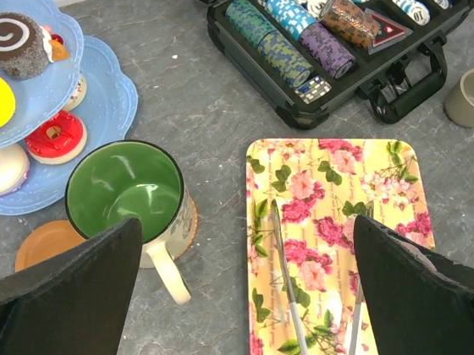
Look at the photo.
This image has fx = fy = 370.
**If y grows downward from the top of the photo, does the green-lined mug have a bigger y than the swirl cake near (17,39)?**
Yes

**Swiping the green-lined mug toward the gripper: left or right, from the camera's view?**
Right

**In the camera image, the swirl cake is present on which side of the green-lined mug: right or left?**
Left

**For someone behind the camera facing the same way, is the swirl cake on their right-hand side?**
No

